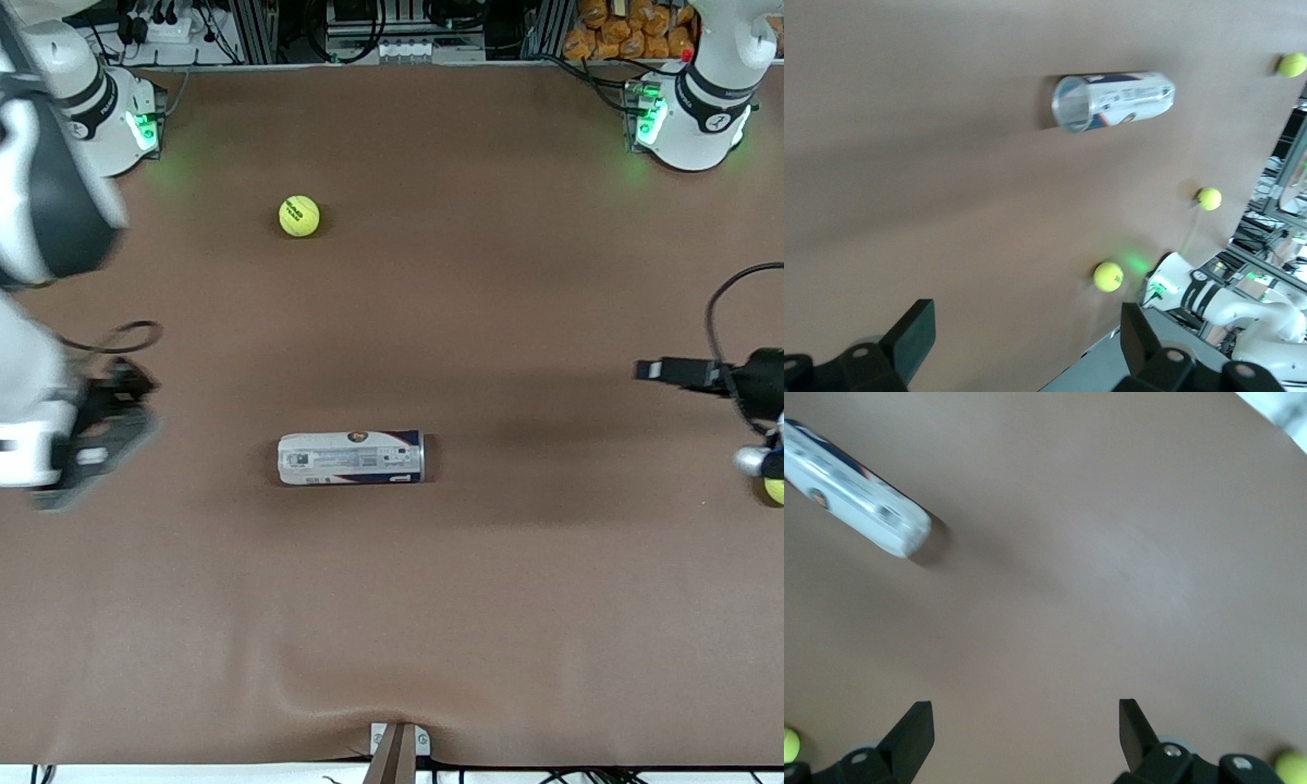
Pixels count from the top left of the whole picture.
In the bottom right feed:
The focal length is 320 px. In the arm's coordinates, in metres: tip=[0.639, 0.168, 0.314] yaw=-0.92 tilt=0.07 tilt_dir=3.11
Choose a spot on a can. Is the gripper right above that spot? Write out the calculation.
Can: pixel (853, 491)
Going straight down, the gripper lands at: (1047, 592)
Gap right in the image ≈ -0.236 m
Gap up in the image ≈ 0.144 m
Image right, in the arm's axes = (cos(yaw), sin(yaw)) = (cos(-0.92), sin(-0.92)) = (0.606, -0.796)
Image up, in the arm's axes = (-sin(yaw), cos(yaw)) = (0.796, 0.606)
Move = gap right × image right + gap up × image up = -0.236 × (0.606, -0.796) + 0.144 × (0.796, 0.606) = (-0.028, 0.275) m
Goal = tip + move = (0.639, 0.168) + (-0.028, 0.275) = (0.611, 0.443) m
Distance to move = √((-0.028)² + 0.275²) = 0.276 m
Lined up (within 0.02 m)? 0.276 ≥ 0.02, so no
